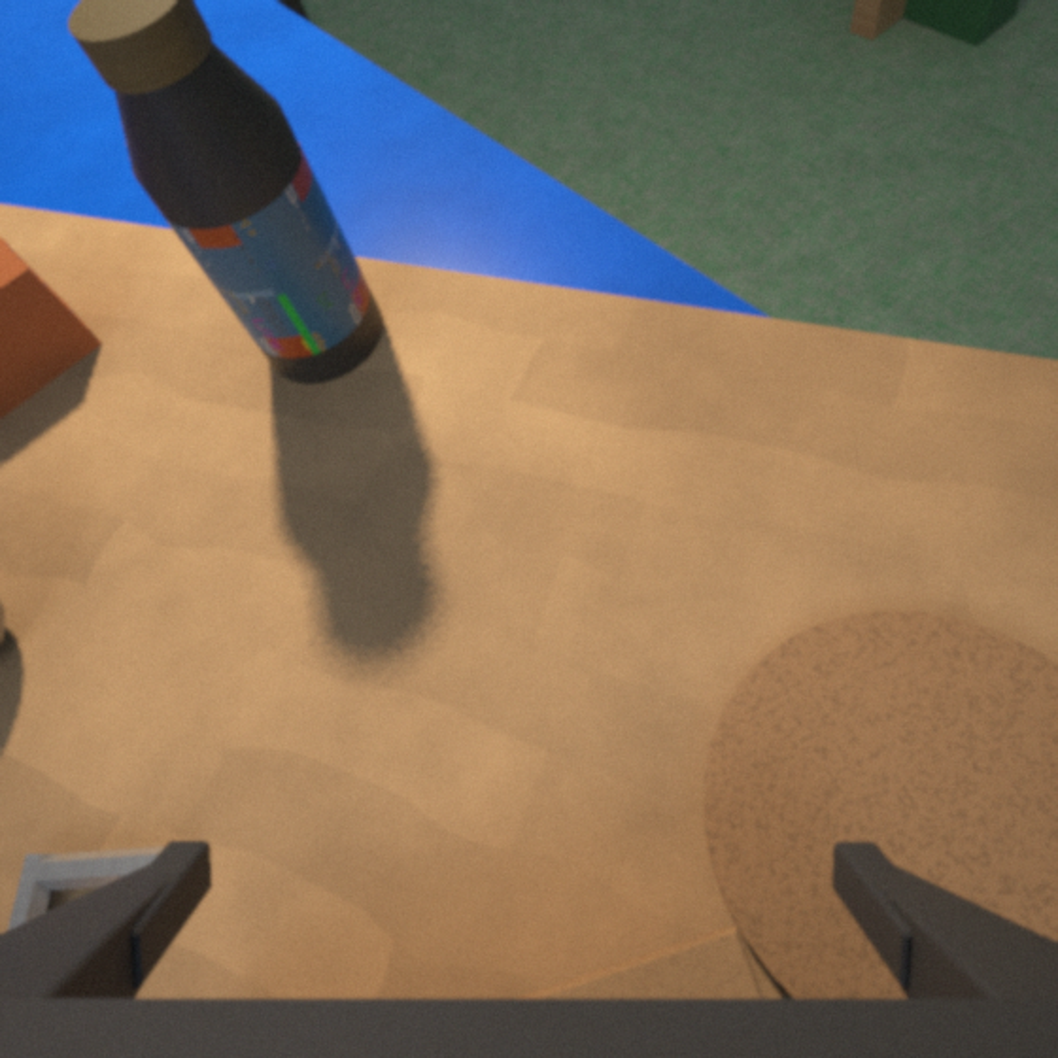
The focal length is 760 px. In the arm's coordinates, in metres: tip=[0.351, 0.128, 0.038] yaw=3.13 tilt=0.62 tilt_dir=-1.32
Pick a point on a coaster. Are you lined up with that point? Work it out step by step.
Coaster: pixel (890, 771)
Going straight down, the gripper lands at: (580, 887)
Error right in the picture ≈ 0.076 m
Error up in the picture ≈ 0.025 m
Picture right, in the arm's axes = (cos(yaw), sin(yaw)) = (cos(3.13), sin(3.13)) = (-1.000, 0.012)
Picture up, in the arm's axes = (-sin(yaw), cos(yaw)) = (-0.012, -1.000)
Move = error right * picture right + error up * picture up = 0.076 * (-1.000, 0.012) + 0.025 * (-0.012, -1.000) = (-0.076, -0.024) m
Target = tip + move = (0.351, 0.128) + (-0.076, -0.024) = (0.275, 0.104) m
Distance to move = sqrt((-0.076)^2 + (-0.024)^2) = 0.080 m
Lined up (within 0.02 m)? 0.080 >= 0.02, so no
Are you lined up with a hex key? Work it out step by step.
Hex key: pixel (70, 875)
Going straight down, the gripper lands at: (580, 887)
Error right in the picture ≈ -0.135 m
Error up in the picture ≈ 0.003 m
Picture right, in the arm's axes = (cos(yaw), sin(yaw)) = (cos(3.13), sin(3.13)) = (-1.000, 0.012)
Picture up, in the arm's axes = (-sin(yaw), cos(yaw)) = (-0.012, -1.000)
Move = error right * picture right + error up * picture up = -0.135 * (-1.000, 0.012) + 0.003 * (-0.012, -1.000) = (0.135, -0.005) m
Target = tip + move = (0.351, 0.128) + (0.135, -0.005) = (0.486, 0.123) m
Distance to move = sqrt(0.135^2 + (-0.005)^2) = 0.135 m
Lined up (within 0.02 m)? 0.135 >= 0.02, so no
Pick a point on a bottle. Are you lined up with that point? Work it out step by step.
Bottle: pixel (233, 186)
Going straight down, the gripper lands at: (580, 887)
Error right in the picture ≈ -0.081 m
Error up in the picture ≈ 0.170 m
Picture right, in the arm's axes = (cos(yaw), sin(yaw)) = (cos(3.13), sin(3.13)) = (-1.000, 0.012)
Picture up, in the arm's axes = (-sin(yaw), cos(yaw)) = (-0.012, -1.000)
Move = error right * picture right + error up * picture up = -0.081 * (-1.000, 0.012) + 0.170 * (-0.012, -1.000) = (0.079, -0.171) m
Target = tip + move = (0.351, 0.128) + (0.079, -0.171) = (0.430, -0.043) m
Distance to move = sqrt(0.079^2 + (-0.171)^2) = 0.188 m
Lined up (within 0.02 m)? 0.188 >= 0.02, so no
